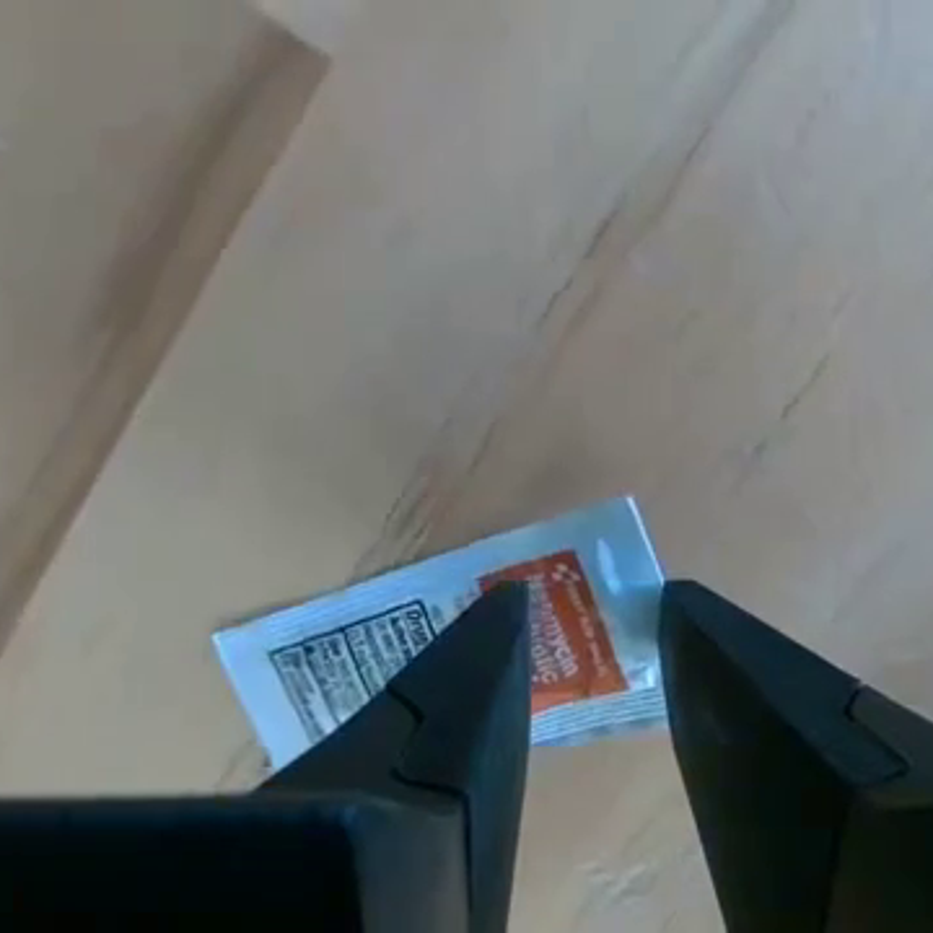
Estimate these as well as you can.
### how far to strafe and how far to raise or lower to aim at the white packet
Report lengths in centimetres. Count right and up as positive.
-4.3, -1.6

